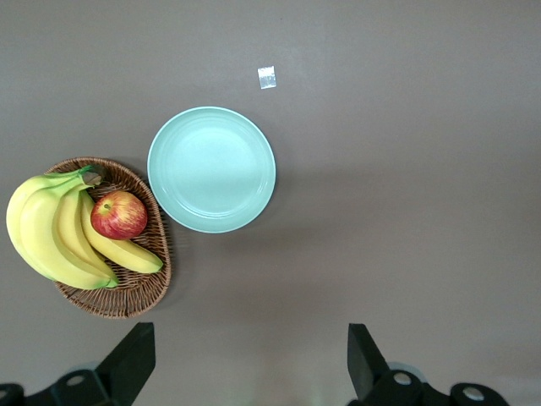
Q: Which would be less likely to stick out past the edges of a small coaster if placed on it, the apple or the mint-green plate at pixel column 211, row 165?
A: the apple
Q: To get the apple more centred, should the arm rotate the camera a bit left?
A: yes
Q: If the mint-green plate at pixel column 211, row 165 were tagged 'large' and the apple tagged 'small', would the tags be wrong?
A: no
